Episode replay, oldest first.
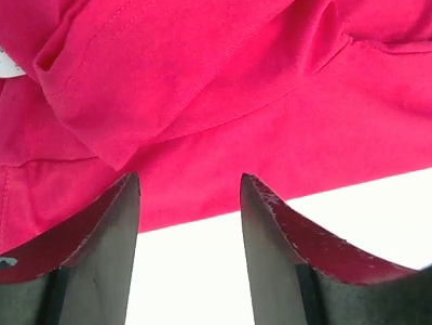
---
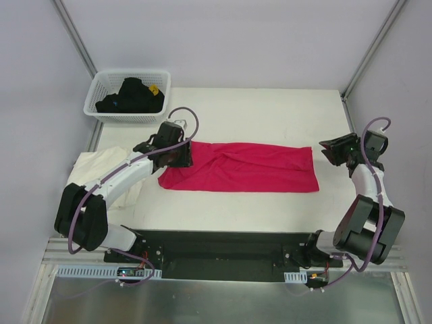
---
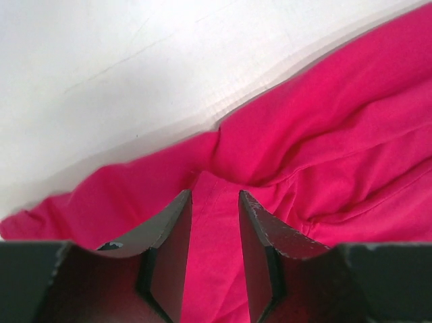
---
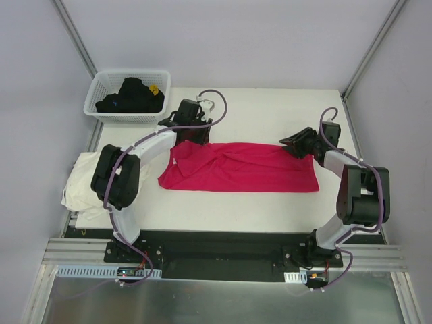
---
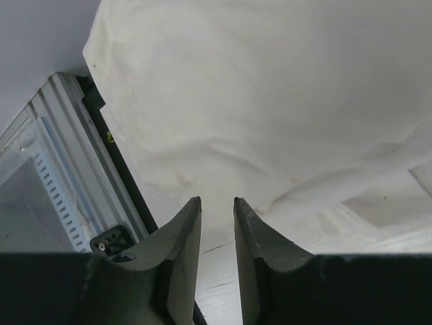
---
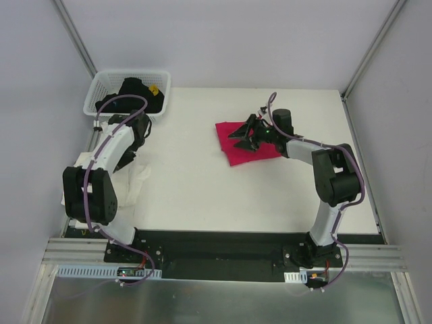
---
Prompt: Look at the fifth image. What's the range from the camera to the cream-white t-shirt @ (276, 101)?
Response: 18.5 cm

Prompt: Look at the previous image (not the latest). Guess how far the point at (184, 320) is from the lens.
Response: 9.2 cm

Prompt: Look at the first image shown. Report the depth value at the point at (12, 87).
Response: 19.7 cm

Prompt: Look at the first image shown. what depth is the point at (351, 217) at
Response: 30.0 cm

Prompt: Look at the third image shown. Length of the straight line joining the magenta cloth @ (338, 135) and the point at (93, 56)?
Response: 21.0 cm

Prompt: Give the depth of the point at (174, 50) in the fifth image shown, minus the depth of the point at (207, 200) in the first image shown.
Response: -4.0 cm

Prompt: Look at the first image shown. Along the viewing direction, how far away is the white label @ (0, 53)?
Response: 18.8 cm

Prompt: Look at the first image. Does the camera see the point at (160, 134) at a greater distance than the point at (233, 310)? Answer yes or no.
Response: no

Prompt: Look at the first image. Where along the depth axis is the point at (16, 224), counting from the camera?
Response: 21.8 cm

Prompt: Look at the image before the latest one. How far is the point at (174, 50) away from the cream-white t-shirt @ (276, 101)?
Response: 8.9 cm

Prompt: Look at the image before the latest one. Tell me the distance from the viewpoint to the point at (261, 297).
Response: 6.0 cm

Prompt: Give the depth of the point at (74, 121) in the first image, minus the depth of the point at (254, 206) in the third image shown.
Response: 9.3 cm

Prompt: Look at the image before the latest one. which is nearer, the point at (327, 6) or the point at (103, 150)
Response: the point at (327, 6)

